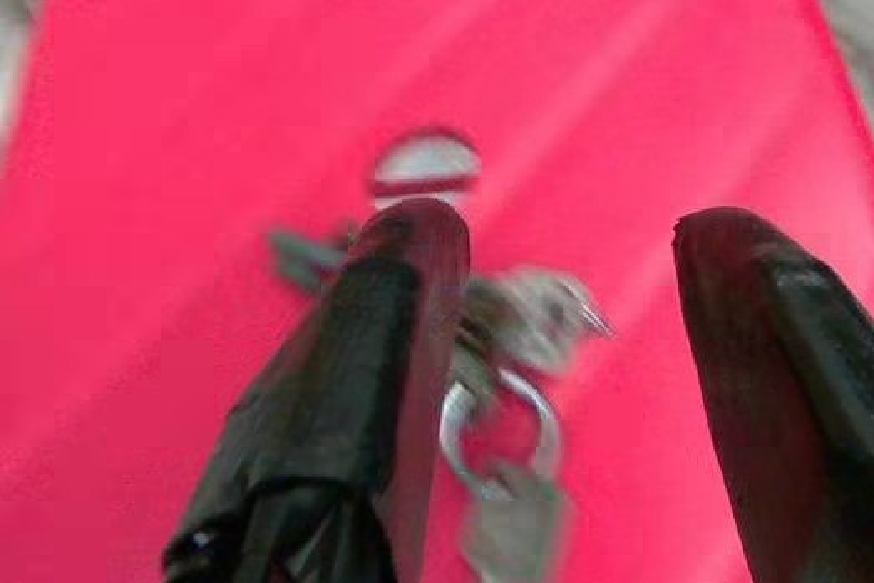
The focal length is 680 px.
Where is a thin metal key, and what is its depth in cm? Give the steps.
Position in the image: (511, 533)
Edge pixels: (466, 527), (556, 552)
Size in the image = √((556 − 466)² + (552 − 527)²) = 93 px
Real size ≈ 2.0 cm
Distance from the camera = focal length × real size / size in the image = 680 × 2.0 / 93 = 14.6 cm
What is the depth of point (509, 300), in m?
0.164
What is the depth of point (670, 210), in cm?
17.9
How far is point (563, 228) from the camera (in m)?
0.177
